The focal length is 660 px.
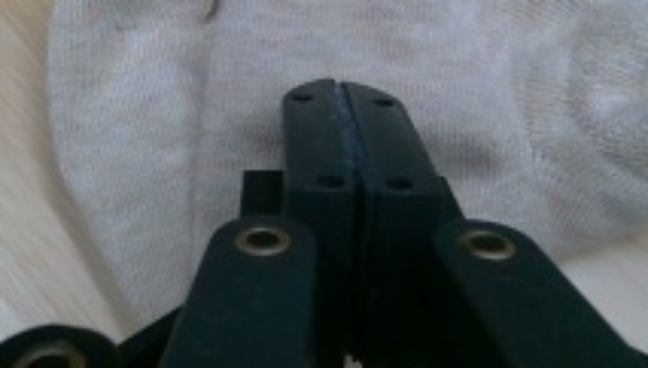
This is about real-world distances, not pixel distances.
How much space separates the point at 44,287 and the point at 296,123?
4.9 centimetres

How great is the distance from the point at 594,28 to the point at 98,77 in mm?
79

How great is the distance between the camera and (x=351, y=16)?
0.332 feet

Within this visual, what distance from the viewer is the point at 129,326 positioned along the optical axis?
91 millimetres

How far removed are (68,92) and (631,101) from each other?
86 millimetres

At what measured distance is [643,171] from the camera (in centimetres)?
9.5

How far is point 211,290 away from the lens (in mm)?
62

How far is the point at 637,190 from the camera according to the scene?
9.6 cm

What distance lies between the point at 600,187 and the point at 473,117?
0.020 m

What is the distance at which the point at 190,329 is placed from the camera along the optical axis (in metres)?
0.057

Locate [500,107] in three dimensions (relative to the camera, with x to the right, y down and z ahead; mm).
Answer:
(26, -11, 98)

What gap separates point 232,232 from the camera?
0.228ft

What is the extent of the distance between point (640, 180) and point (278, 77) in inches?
2.10

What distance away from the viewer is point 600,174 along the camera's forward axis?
0.314 ft

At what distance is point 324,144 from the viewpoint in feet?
0.268

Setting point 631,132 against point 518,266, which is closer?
point 518,266

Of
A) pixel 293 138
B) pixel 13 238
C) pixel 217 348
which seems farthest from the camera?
pixel 13 238

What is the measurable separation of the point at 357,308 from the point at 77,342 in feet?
0.107

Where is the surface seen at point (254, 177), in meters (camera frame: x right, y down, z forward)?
(-0.009, -0.001, 0.083)

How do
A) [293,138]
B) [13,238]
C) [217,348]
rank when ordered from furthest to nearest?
[13,238]
[293,138]
[217,348]

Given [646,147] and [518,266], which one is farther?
[646,147]

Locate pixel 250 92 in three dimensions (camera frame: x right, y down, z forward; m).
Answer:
(-0.011, -0.014, 0.097)

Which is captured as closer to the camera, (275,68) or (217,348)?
(217,348)
